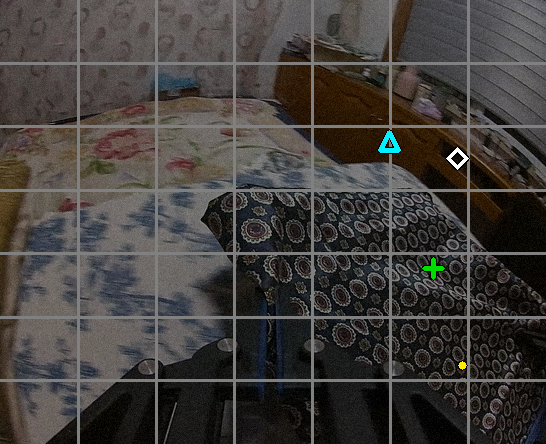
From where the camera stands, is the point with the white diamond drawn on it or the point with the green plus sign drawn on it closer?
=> point with the green plus sign drawn on it
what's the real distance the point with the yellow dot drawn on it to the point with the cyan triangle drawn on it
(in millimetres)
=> 1326
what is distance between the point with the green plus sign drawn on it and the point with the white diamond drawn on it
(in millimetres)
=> 1159
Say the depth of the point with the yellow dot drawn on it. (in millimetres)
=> 137
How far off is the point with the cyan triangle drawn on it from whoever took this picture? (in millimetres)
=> 1243
